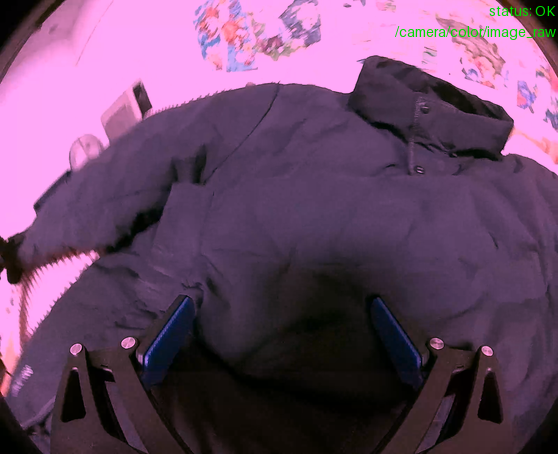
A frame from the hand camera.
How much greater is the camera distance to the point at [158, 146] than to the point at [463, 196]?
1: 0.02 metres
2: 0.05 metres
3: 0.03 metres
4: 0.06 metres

4

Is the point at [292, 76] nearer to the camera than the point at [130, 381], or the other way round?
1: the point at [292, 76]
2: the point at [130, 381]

2

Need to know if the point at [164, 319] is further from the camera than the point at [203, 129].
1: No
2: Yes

1

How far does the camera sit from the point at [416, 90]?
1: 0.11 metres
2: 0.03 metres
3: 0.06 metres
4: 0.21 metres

4

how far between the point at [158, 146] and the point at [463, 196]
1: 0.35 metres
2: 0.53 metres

1

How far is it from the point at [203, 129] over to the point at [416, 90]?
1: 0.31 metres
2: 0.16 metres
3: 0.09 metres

1

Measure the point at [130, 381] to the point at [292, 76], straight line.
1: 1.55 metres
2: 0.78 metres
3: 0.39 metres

2

